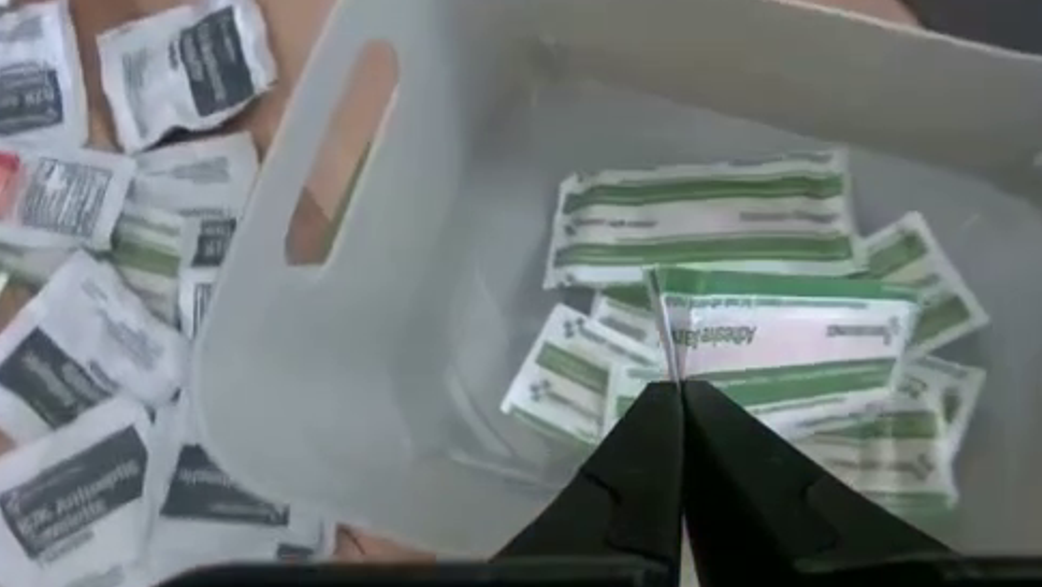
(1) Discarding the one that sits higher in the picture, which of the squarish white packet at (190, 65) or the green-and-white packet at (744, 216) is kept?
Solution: The green-and-white packet
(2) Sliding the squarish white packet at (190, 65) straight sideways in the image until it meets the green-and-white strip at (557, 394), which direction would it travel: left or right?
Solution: Right
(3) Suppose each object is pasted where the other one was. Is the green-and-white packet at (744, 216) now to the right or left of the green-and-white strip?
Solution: Left
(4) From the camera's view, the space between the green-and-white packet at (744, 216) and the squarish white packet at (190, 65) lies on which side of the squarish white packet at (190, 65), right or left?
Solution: Right
